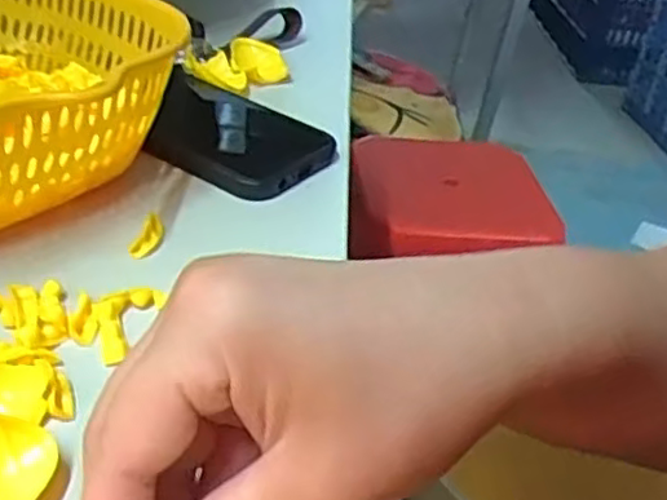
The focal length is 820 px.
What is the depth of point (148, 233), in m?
0.38
